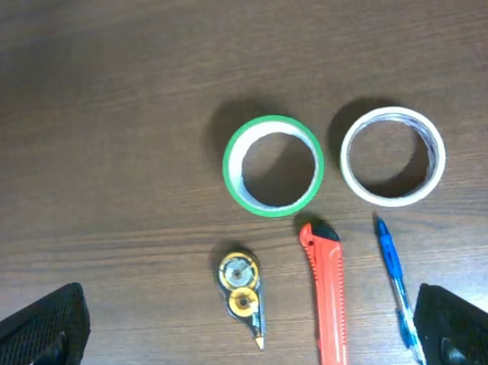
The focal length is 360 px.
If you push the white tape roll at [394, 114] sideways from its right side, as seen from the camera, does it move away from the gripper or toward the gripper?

toward the gripper

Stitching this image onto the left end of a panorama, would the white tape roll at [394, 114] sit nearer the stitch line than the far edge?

yes

